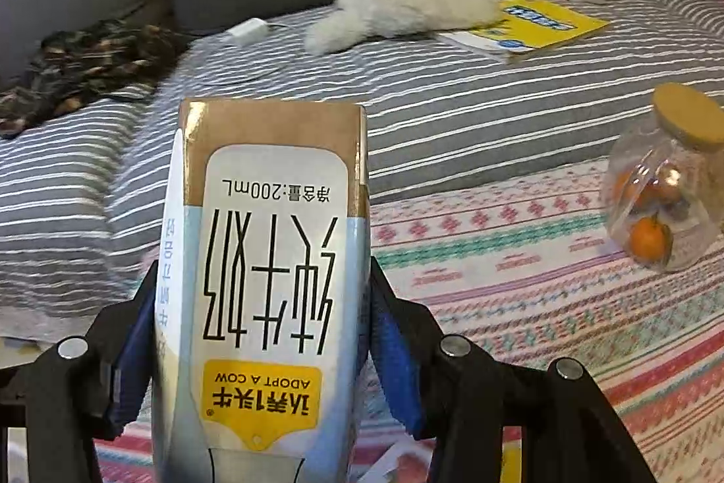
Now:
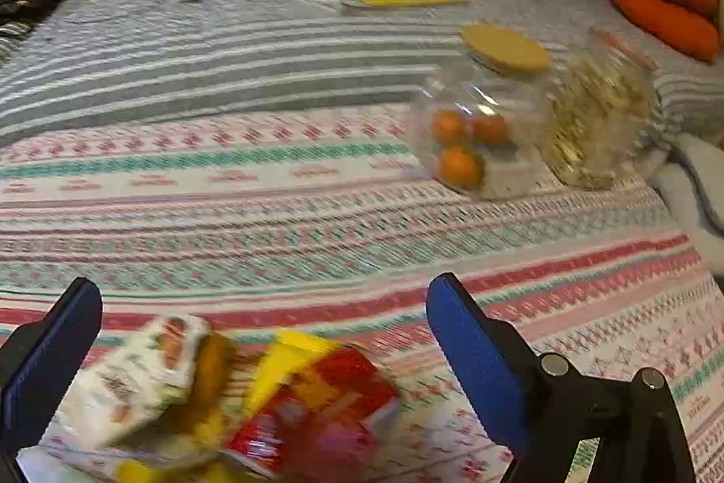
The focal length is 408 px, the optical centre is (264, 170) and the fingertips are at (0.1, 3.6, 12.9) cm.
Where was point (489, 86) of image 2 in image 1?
[682, 161]
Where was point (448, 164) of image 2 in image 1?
[641, 240]
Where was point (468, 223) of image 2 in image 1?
[659, 303]
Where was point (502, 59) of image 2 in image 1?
[699, 136]
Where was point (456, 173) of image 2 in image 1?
[647, 249]
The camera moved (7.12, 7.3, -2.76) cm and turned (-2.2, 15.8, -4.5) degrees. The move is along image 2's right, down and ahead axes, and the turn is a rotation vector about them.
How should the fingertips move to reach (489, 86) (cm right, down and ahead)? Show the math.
In image 1: (682, 161)
Lens distortion: too large to triangulate
Depth by eye ≈ 28.0 cm
Right of the camera ≈ 17.6 cm
Down from the camera ≈ -6.5 cm
From the fingertips = (right, down, depth) - fingertips = (17.6, -6.5, 28.0) - (0.1, 3.6, 12.9) = (17.5, -10.1, 15.1) cm
Between the fingers? no
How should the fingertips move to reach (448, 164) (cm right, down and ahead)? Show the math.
In image 1: (641, 240)
Lens distortion: too large to triangulate
Depth by eye ≈ 32.5 cm
Right of the camera ≈ 15.9 cm
Down from the camera ≈ -0.5 cm
From the fingertips = (right, down, depth) - fingertips = (15.9, -0.5, 32.5) - (0.1, 3.6, 12.9) = (15.8, -4.1, 19.6) cm
Between the fingers? no
